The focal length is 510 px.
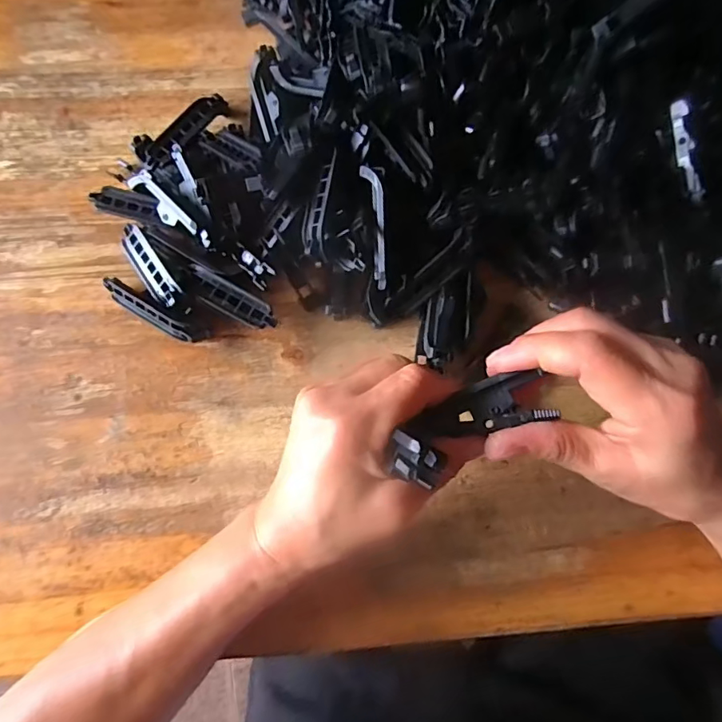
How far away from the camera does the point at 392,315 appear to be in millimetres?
325

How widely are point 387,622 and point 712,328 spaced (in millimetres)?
274

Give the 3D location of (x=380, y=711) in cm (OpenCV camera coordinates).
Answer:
(1.5, 27.4, 39.6)

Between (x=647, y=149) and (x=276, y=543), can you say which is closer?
(x=276, y=543)

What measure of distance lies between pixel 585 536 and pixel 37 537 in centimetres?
32.1

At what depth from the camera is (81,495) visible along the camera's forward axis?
0.298 meters

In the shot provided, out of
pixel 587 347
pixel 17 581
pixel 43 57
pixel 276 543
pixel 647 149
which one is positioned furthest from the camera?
pixel 43 57

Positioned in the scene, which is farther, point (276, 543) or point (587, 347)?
point (276, 543)

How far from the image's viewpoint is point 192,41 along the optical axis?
39.3cm

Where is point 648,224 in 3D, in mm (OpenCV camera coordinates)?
(184, -88, 323)

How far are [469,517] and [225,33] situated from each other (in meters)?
0.401

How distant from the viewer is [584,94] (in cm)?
29.6

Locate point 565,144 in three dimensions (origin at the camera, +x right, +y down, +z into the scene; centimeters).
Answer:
(12.4, -13.2, 30.7)

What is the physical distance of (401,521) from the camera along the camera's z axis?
0.211 meters

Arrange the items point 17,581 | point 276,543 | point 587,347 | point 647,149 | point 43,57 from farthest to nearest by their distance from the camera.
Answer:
point 43,57 > point 647,149 > point 17,581 > point 276,543 > point 587,347

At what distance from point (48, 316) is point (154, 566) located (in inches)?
6.79

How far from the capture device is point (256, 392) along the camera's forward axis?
1.048 ft

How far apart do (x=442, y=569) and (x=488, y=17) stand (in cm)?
31.8

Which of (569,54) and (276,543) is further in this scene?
(569,54)

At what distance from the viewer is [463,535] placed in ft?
0.982

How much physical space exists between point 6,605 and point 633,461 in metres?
0.334

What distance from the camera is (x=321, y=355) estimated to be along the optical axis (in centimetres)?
32.9

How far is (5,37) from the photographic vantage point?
0.387 m
